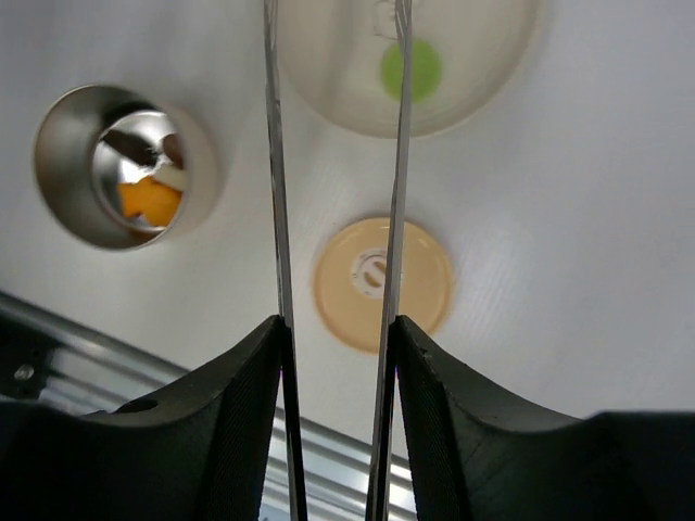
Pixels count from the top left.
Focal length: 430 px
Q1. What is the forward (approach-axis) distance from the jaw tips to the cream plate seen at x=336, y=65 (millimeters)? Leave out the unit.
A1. 245

